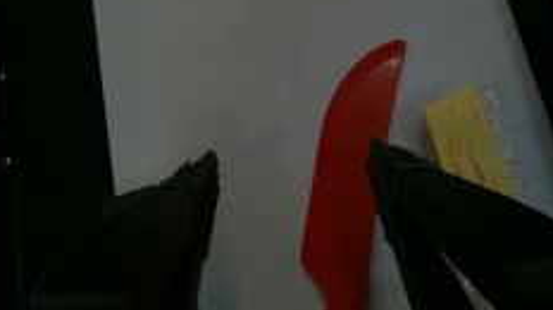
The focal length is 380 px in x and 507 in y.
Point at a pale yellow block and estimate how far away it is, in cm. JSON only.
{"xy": [473, 137], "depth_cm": 17.7}
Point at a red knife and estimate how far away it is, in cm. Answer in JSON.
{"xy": [344, 220], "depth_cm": 21.6}
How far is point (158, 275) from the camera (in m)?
0.09
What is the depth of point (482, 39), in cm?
20.9
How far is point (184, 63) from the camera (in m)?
0.27
